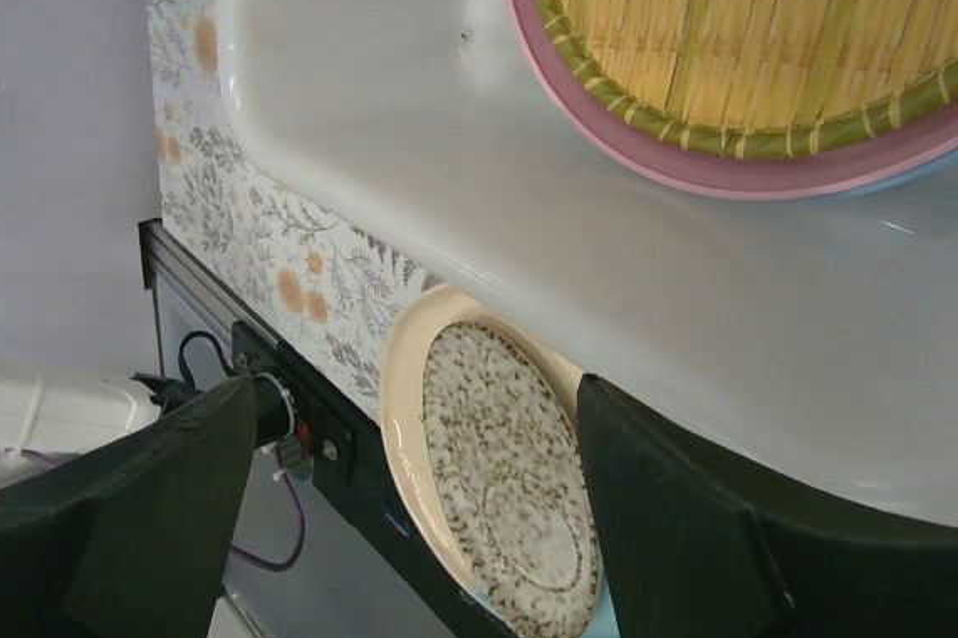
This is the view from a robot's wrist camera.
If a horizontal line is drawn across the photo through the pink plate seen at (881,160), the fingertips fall below it.
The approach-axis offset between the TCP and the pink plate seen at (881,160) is 8.2 centimeters.
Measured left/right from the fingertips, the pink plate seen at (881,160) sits 14.2 centimeters to the right.
